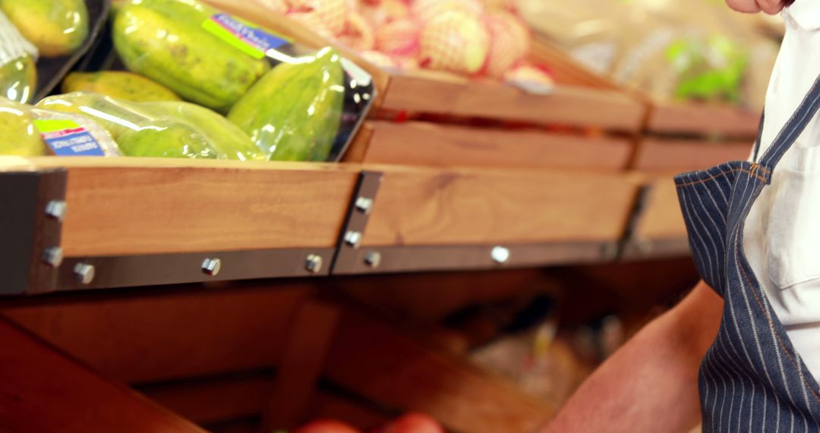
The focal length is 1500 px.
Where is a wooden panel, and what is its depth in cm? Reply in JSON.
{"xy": [201, 207], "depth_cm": 172.7}
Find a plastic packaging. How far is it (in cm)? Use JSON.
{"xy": [160, 128], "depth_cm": 176.2}
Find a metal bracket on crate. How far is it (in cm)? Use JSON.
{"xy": [475, 257], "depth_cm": 226.8}
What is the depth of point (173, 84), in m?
1.97
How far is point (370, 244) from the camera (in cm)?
204.7
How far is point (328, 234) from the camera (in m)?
1.95
